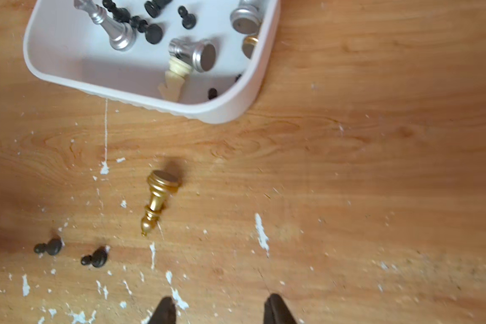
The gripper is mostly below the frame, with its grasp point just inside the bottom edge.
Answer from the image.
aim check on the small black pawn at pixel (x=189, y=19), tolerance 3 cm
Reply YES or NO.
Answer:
NO
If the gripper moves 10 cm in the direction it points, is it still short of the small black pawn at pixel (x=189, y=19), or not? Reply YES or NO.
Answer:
YES
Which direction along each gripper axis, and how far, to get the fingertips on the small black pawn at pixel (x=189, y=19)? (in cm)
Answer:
left 3.6 cm; up 6.8 cm; forward 26.2 cm
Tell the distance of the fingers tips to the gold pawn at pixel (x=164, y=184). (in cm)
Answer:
about 16.3 cm
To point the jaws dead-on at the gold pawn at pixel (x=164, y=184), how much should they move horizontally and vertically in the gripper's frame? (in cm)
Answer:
left 5.2 cm; down 4.8 cm
